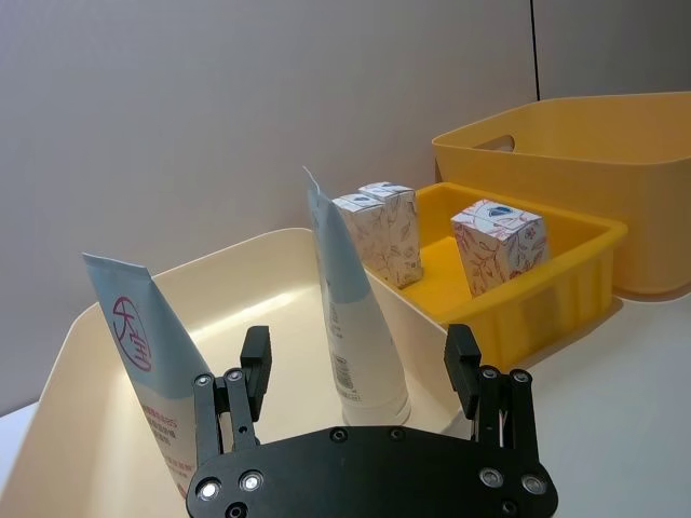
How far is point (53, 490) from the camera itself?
254mm

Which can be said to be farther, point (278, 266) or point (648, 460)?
point (278, 266)

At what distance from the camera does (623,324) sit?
1.067ft

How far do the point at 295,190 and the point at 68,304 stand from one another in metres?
0.264

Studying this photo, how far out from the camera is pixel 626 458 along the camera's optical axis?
0.769 feet

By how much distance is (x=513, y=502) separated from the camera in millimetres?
104

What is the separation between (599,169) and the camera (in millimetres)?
313

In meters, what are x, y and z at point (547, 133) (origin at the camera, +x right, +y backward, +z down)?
(0.278, -0.577, -0.175)

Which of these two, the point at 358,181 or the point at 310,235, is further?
the point at 358,181

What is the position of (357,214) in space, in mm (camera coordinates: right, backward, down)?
(12, -393, -43)

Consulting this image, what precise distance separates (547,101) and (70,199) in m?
0.578

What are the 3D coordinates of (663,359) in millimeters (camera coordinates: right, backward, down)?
(218, -288, 68)

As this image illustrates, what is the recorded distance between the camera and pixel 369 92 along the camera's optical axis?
48.4 cm

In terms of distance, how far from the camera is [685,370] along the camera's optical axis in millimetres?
277

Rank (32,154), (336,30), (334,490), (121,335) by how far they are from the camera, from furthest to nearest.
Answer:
(336,30), (32,154), (121,335), (334,490)

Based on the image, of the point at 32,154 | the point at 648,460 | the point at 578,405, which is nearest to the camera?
the point at 648,460

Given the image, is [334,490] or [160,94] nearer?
[334,490]

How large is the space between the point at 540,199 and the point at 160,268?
15.23 inches

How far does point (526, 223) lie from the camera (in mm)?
281

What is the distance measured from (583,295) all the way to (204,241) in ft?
1.202

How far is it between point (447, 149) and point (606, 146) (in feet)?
0.680

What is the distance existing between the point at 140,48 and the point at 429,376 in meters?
0.382

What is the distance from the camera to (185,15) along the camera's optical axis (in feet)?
1.294
